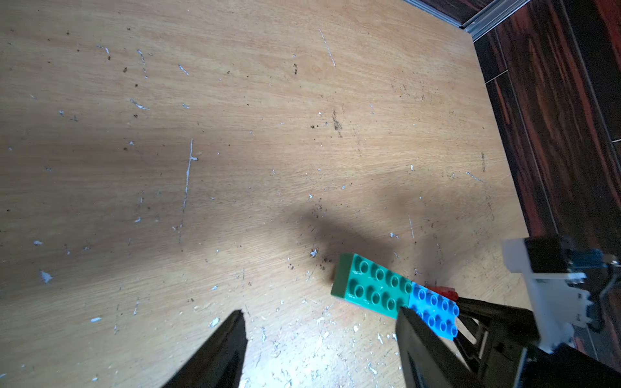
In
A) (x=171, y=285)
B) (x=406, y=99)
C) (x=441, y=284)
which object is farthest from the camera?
(x=406, y=99)

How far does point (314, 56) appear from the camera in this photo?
284mm

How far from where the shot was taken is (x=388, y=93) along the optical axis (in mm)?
345

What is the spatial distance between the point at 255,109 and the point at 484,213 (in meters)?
0.446

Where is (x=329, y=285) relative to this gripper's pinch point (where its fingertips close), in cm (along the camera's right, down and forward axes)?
(1.2, 3.9, 13.8)

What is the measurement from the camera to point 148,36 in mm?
193

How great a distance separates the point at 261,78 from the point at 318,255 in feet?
0.628

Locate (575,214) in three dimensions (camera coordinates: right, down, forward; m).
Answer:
(0.557, 0.036, 0.469)

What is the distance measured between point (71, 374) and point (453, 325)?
0.284m

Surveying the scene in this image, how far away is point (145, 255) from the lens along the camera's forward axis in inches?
6.43

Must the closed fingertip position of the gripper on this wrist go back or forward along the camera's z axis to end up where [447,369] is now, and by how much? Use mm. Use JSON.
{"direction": "back", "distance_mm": 34}

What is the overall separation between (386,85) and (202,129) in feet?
0.929

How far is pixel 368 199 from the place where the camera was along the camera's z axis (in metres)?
0.283

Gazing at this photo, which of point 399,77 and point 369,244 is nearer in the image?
point 369,244

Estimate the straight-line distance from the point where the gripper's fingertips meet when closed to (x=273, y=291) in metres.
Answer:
0.121

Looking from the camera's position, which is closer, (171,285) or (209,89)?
(171,285)

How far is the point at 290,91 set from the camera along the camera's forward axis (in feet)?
0.837

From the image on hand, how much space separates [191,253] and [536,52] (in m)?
0.763

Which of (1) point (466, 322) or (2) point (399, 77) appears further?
(2) point (399, 77)

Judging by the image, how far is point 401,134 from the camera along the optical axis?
0.342 metres

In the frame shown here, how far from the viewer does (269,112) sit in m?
0.236

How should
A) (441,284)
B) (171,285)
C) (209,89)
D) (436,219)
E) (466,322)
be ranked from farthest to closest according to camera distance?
(436,219), (441,284), (466,322), (209,89), (171,285)

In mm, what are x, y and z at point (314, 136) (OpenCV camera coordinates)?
(-4, -67, 259)

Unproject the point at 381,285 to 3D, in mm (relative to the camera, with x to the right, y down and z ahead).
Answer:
(50, 65, 170)

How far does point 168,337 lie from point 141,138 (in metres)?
0.146

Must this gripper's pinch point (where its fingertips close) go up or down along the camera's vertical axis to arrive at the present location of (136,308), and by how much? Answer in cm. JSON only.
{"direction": "down", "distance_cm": 2.4}

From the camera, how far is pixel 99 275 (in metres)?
0.149
